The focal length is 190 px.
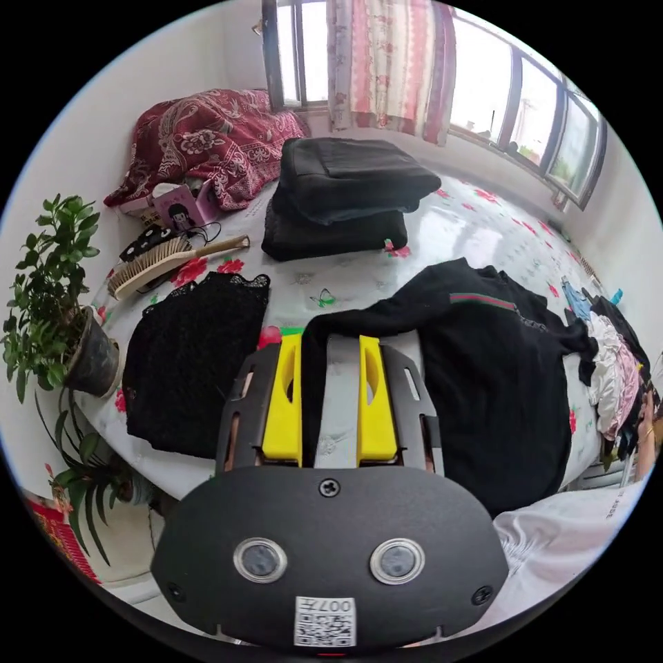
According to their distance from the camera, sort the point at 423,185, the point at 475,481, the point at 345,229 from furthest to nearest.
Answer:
the point at 345,229 → the point at 423,185 → the point at 475,481

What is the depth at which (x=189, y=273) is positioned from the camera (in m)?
0.544

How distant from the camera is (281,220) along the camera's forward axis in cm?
48.7

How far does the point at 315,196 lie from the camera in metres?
0.375

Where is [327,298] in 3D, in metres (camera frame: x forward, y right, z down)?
(0.486, -0.019, -0.100)

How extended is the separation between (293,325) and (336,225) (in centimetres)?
32.0

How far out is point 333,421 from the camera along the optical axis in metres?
0.349

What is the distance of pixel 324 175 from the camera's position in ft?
1.170

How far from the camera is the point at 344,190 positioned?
0.374m

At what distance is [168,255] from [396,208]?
790 mm

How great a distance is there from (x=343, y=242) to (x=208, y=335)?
0.442m

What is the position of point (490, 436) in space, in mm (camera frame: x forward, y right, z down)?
(306, 337, 215)

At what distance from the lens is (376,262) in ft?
1.817

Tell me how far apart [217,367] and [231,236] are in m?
0.571

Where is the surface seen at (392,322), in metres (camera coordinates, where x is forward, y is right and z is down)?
(0.413, 0.125, -0.033)

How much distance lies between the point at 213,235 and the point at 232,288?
0.485 m

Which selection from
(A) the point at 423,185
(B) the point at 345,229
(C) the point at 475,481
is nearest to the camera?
(C) the point at 475,481

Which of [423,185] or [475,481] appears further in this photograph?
[423,185]

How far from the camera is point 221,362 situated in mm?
346

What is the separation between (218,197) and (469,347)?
1064 mm

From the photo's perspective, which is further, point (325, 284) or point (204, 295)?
point (325, 284)

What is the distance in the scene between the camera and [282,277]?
52.0cm

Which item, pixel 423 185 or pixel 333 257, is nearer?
pixel 423 185
